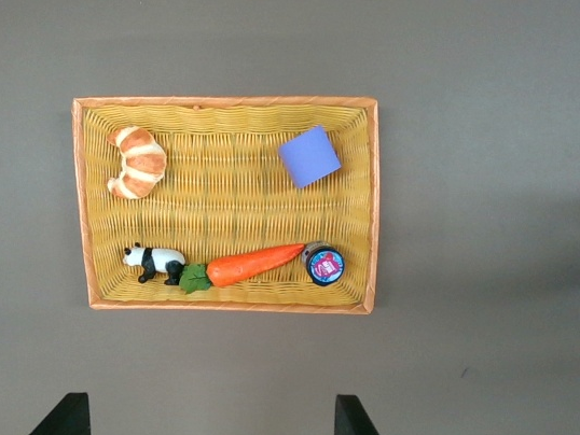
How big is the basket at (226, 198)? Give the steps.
Real size ≈ 39.7 cm
Opposite edges: (79, 205), (377, 205)
Size in pixels = 377 - 79 = 298 px
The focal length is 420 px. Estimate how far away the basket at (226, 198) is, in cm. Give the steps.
Depth = focal length * real size / size in pixels = 420 * 39.7 / 298 = 56.0 cm
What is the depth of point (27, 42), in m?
0.59
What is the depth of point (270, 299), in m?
0.59
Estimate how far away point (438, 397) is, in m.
0.65
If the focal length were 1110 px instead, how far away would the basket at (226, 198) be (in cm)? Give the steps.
Depth = focal length * real size / size in pixels = 1110 * 39.7 / 298 = 147.9 cm
